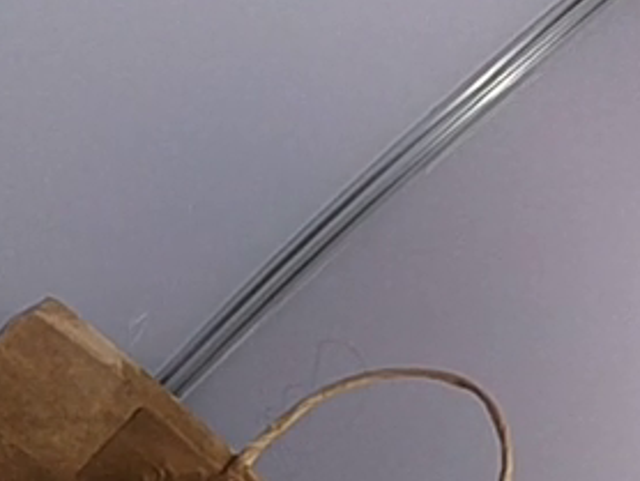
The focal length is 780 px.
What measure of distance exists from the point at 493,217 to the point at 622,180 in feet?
0.489

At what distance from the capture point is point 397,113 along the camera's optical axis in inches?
35.04

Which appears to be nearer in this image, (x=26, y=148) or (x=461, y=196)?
(x=26, y=148)

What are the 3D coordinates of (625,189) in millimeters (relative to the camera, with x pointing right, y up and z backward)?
(322, 60, -785)

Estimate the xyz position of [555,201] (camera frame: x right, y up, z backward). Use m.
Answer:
(0.255, 0.046, -0.821)

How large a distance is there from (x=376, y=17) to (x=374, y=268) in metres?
0.291

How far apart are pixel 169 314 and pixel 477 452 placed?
39.5cm

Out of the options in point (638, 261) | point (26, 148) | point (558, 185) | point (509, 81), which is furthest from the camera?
point (509, 81)

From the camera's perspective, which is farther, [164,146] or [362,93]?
[362,93]

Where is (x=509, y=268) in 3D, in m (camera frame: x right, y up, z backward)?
(0.203, -0.028, -0.816)

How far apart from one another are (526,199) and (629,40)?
0.784 feet

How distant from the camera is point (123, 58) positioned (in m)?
0.670

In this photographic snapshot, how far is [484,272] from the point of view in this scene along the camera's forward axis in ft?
2.721

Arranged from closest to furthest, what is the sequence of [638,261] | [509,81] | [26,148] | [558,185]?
[26,148]
[638,261]
[558,185]
[509,81]

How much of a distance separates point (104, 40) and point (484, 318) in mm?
472

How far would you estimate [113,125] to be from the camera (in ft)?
2.327

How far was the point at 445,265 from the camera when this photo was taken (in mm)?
857

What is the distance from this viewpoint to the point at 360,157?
2.989 ft

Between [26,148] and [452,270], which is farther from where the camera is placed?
[452,270]

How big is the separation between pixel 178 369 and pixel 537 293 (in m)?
0.456

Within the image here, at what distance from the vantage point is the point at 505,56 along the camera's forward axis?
905 mm

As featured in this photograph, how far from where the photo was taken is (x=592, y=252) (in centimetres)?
77.6

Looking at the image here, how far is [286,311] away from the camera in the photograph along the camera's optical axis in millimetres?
946
